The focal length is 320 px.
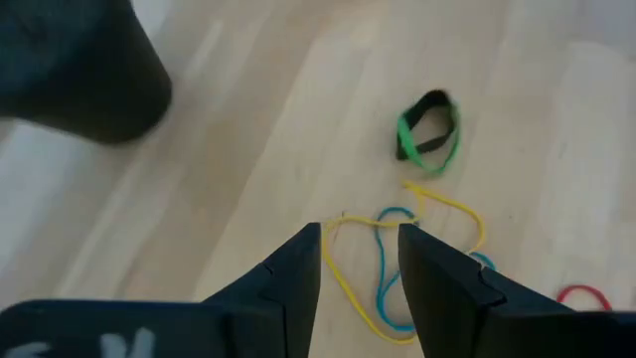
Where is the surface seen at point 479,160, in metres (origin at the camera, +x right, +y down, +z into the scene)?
(0.110, -0.015, 0.222)

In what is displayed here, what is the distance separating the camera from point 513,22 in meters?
0.251

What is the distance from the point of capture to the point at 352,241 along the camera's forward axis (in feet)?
0.702

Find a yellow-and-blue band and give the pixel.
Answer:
(383,255)

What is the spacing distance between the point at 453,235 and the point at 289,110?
0.147 meters

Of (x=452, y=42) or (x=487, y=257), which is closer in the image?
(x=487, y=257)

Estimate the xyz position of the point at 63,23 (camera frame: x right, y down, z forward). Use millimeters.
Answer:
(-149, -92, 184)

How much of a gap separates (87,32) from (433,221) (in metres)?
0.233

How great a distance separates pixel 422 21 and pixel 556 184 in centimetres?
15.9

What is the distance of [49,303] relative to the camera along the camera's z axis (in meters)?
0.036

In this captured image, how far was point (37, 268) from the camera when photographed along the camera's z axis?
22.9cm

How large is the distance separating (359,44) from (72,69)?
0.193 m

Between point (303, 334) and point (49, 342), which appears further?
point (303, 334)

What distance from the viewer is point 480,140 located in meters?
0.226

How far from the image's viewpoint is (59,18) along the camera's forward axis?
0.185 metres

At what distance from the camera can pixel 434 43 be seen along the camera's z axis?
0.252 m

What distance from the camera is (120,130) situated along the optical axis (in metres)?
0.229

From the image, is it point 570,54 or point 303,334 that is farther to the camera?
point 570,54
